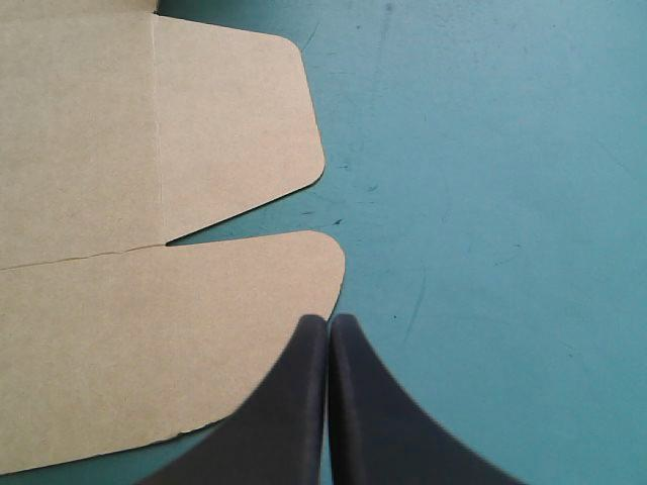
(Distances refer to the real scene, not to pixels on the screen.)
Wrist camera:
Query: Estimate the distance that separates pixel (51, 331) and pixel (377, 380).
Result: 20.8cm
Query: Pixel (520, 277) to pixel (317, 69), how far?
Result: 19.5cm
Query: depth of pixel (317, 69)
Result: 35.4cm
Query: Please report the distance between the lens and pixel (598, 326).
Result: 26.0cm
